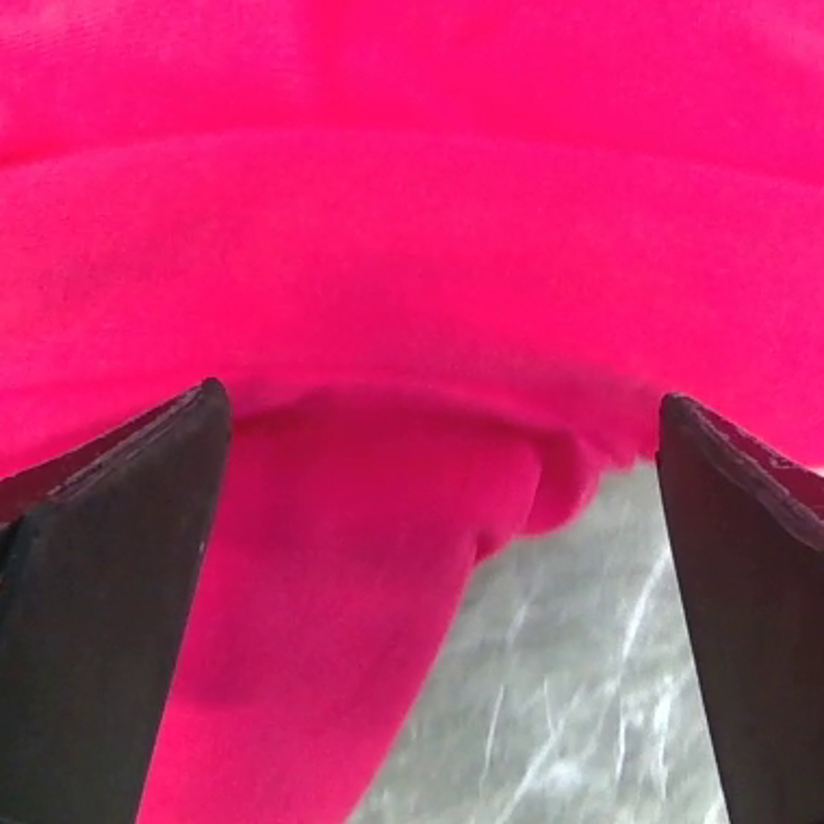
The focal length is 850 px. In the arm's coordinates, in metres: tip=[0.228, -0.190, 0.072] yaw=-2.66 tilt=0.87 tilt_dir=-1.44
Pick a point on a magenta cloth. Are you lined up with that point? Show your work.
Magenta cloth: at (456, 118)
Going straight down, the gripper lands at: (373, 371)
Error right in the picture ≈ 0.023 m
Error up in the picture ≈ 0.059 m
Picture right, in the arm's axes = (cos(yaw), sin(yaw)) = (cos(-2.66), sin(-2.66)) = (-0.886, -0.463)
Picture up, in the arm's axes = (-sin(yaw), cos(yaw)) = (0.463, -0.886)
Move = error right × picture right + error up × picture up = 0.023 × (-0.886, -0.463) + 0.059 × (0.463, -0.886) = (0.007, -0.063) m
New position = tip + move = (0.228, -0.190) + (0.007, -0.063) = (0.235, -0.253) m
Length of the move = √(0.007² + (-0.063)²) = 0.063 m
Lined up (within 0.02 m)? 0.063 ≥ 0.02, so no
